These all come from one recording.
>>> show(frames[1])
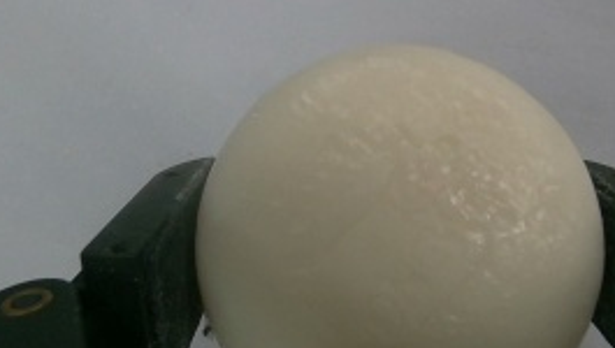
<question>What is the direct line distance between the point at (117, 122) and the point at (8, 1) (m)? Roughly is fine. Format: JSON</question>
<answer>{"estimate_m": 0.05}</answer>
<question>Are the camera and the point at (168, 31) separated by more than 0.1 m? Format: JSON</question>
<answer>{"estimate": true}</answer>
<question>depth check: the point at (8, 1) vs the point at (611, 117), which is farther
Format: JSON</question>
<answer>{"estimate": "point at (8, 1)"}</answer>
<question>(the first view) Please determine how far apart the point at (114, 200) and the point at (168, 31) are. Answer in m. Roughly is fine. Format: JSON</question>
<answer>{"estimate_m": 0.05}</answer>
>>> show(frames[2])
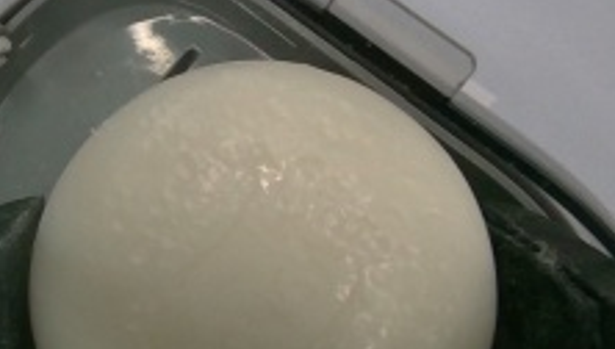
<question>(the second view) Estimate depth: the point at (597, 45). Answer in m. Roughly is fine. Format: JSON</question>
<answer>{"estimate_m": 0.16}</answer>
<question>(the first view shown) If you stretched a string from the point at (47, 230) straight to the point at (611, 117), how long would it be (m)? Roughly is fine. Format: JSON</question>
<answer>{"estimate_m": 0.16}</answer>
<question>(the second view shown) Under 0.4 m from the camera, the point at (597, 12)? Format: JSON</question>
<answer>{"estimate": true}</answer>
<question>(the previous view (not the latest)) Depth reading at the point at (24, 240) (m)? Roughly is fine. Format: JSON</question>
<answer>{"estimate_m": 0.15}</answer>
